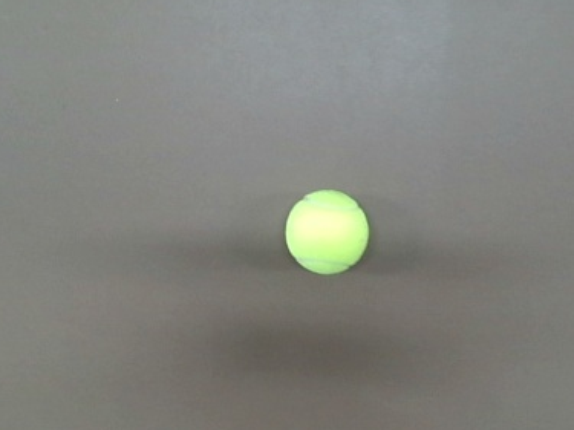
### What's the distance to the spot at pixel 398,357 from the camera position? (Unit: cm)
Looks like 52 centimetres.

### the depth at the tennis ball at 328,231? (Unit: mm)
It's roughly 453 millimetres from the lens.

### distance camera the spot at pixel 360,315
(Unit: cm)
Somewhere near 51 centimetres.

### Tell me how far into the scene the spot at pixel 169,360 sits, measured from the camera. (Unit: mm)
The camera is 534 millimetres from the spot at pixel 169,360.

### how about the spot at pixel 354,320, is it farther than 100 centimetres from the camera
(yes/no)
No.

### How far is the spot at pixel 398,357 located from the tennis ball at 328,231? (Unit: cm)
Estimated: 14 centimetres.

